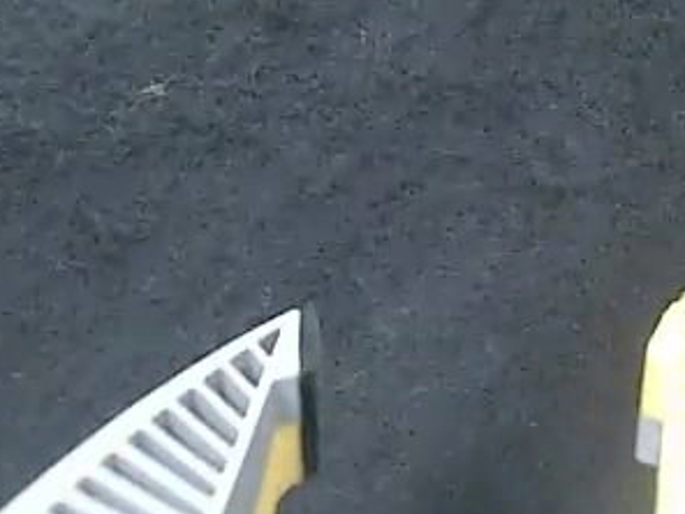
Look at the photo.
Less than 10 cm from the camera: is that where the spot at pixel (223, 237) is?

No.

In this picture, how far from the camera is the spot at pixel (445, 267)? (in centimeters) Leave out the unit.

19.0

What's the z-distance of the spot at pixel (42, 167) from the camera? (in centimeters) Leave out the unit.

18.9

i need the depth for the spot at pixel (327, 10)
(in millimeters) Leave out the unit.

209

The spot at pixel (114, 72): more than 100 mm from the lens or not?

Yes.

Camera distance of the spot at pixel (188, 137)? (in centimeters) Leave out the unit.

19.4

